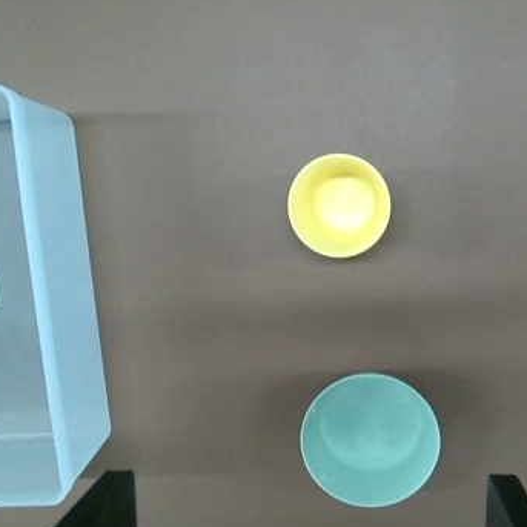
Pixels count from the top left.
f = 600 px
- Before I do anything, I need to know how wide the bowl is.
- 123 millimetres.
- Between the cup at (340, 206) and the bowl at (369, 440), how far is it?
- 216 millimetres.
